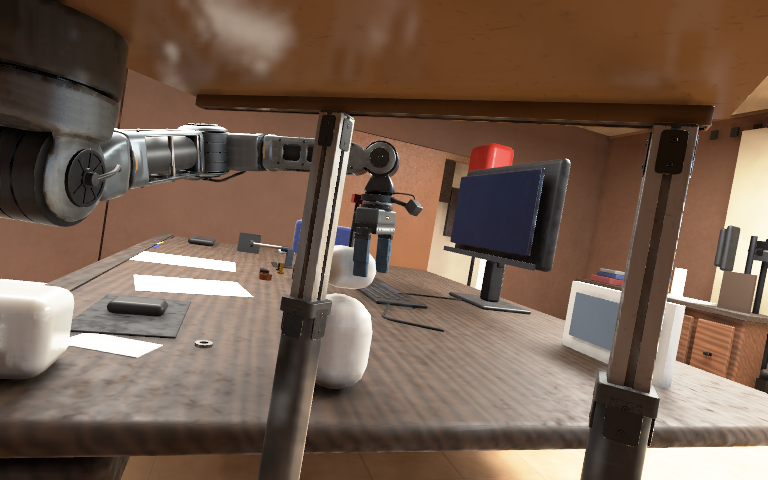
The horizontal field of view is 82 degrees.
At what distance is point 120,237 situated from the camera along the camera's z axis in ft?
14.981

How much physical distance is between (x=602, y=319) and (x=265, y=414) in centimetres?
130.0

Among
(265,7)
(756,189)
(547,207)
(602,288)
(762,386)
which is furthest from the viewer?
(756,189)

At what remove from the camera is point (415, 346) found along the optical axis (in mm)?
1367

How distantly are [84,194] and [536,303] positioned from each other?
21.094ft

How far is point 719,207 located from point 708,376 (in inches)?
165.82

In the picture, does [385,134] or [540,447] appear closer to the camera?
[540,447]

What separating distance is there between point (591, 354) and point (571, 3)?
5.212 ft

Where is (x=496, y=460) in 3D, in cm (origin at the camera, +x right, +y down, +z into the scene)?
(58.9, 115.4, 229.7)

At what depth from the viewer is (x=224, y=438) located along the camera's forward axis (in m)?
0.696

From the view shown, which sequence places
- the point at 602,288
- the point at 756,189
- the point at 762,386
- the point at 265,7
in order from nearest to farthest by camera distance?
the point at 265,7 → the point at 602,288 → the point at 762,386 → the point at 756,189

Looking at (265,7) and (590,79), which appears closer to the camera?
(265,7)

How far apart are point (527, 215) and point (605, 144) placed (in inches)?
203.69

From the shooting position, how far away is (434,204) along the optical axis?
5.629 metres

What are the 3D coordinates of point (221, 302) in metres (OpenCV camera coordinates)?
(-0.564, 0.217, 1.523)

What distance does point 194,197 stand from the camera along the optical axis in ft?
15.622

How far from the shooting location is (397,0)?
0.330 metres

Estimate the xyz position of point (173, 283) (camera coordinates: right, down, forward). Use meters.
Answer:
(-0.811, 0.168, 1.691)

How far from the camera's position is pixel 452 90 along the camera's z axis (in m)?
0.510

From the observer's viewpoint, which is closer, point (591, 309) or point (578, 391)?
point (578, 391)

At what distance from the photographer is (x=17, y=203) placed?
18.04 inches

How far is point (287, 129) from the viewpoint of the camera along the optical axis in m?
5.016

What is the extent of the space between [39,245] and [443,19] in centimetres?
529.0
